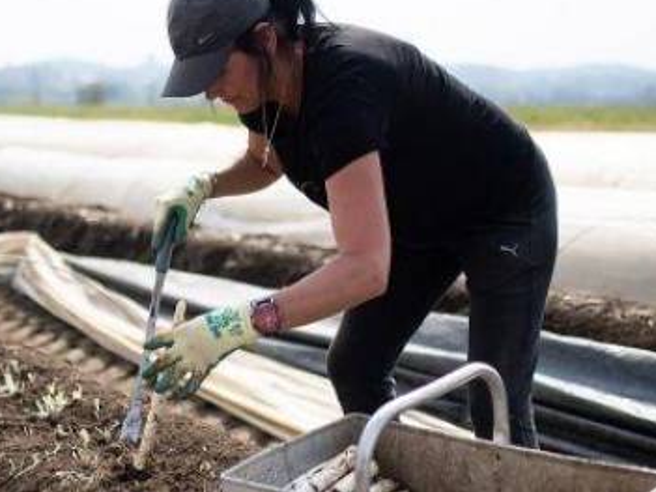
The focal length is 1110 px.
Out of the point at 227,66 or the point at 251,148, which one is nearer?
the point at 227,66

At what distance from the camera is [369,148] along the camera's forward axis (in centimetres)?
225

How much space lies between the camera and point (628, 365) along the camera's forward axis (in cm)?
444

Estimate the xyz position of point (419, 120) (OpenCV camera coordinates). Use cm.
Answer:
(21, -29, 258)

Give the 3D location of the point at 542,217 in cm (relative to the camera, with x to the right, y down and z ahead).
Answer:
(54, -7, 282)

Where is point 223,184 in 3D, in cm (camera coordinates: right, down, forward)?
(-31, -18, 326)

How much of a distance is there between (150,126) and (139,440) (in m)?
11.8

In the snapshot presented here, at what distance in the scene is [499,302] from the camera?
2.74 metres

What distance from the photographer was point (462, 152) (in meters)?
2.68

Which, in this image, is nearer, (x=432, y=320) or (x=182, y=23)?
(x=182, y=23)

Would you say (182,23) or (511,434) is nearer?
(182,23)

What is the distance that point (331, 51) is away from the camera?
237cm

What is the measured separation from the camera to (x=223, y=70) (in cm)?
240

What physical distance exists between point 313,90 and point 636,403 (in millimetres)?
2411

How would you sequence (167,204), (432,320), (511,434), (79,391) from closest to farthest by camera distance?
(511,434) < (167,204) < (79,391) < (432,320)

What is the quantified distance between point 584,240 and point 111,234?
4293mm

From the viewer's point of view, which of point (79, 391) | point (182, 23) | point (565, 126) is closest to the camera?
point (182, 23)

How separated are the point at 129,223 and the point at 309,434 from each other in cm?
652

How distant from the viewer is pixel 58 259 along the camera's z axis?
692 centimetres

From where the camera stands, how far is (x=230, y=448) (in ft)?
11.8

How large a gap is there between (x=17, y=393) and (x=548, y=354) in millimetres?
2177

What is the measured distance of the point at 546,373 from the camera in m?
4.55

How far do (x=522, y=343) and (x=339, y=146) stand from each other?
0.80 meters
